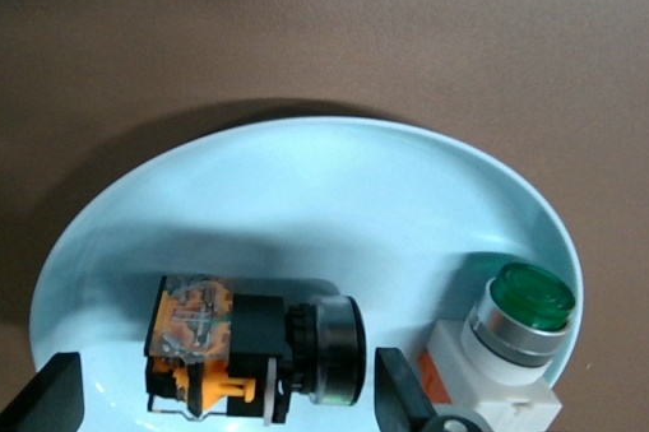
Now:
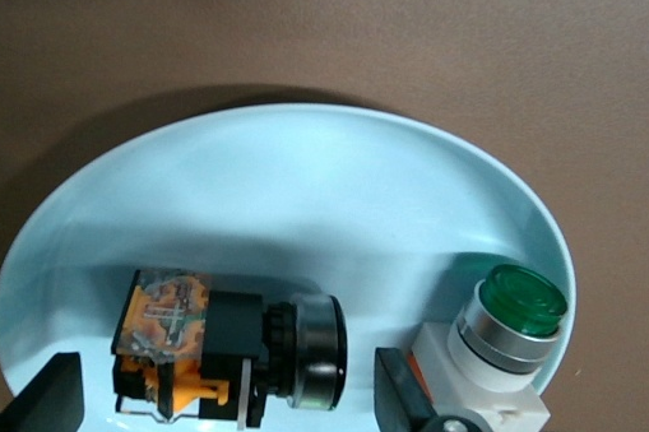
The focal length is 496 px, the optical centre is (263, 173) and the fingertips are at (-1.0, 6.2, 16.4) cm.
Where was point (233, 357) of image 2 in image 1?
[259, 356]
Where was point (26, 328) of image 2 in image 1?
[62, 333]
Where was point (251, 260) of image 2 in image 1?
[271, 263]
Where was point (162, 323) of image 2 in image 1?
[190, 325]
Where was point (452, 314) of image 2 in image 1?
[464, 311]
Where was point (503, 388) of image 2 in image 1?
[515, 381]
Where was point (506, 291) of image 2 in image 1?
[516, 288]
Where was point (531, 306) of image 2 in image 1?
[540, 302]
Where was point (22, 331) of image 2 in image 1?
[58, 336]
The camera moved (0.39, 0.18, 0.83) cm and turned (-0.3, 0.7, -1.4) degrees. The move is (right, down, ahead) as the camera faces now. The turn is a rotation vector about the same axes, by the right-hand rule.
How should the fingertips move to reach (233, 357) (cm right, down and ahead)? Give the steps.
In image 1: (259, 356)
Lens distortion: small
Corrected for the turn = (259, 356) rotated by (0.3, -0.7, 1.4) degrees = (249, 353)
Shift in x = 249 - 233 = 16 px
Pixels from centre = 249 - 263 = -14 px
Depth = (focal length * move right - pixels from centre * move ahead) / shift = (496 * 0.39 - (-14) * 0.83) / 16 = (193.44 - (-11.62)) / 16 = 205.06 / 16 = 12.8 cm
Right of the camera = (x - centre x) * depth / focal length = (233 - 263) * 12.8 / 496 = -0.8 cm
Down from the camera = (y - centre y) * depth / focal length = (357 - 173) * 12.8 / 496 = 4.7 cm
Offset = (right, down, depth) - fingertips = (-0.8, 4.7, 12.8) - (-1.0, 6.2, 16.4) = (0.2, -1.5, -3.6) cm
Between the fingers? maybe
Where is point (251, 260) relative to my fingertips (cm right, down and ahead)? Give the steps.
In image 1: (271, 263)
Lens distortion: small
Corrected for the turn = (271, 263) rotated by (0.3, -0.7, 1.4) degrees = (263, 260)
Shift in x = 263 - 251 = 12 px
Pixels from centre = 263 - 263 = 0 px
Depth = (focal length * move right - pixels from centre * move ahead) / shift = (496 * 0.39 - 0 * 0.83) / 12 = (193.44 - 0) / 12 = 193.44 / 12 = 16.1 cm
Right of the camera = (x - centre x) * depth / focal length = (251 - 263) * 16.1 / 496 = -0.4 cm
Down from the camera = (y - centre y) * depth / focal length = (260 - 173) * 16.1 / 496 = 2.8 cm
Offset = (right, down, depth) - fingertips = (-0.4, 2.8, 16.1) - (-1.0, 6.2, 16.4) = (0.6, -3.4, -0.3) cm
Between the fingers? no
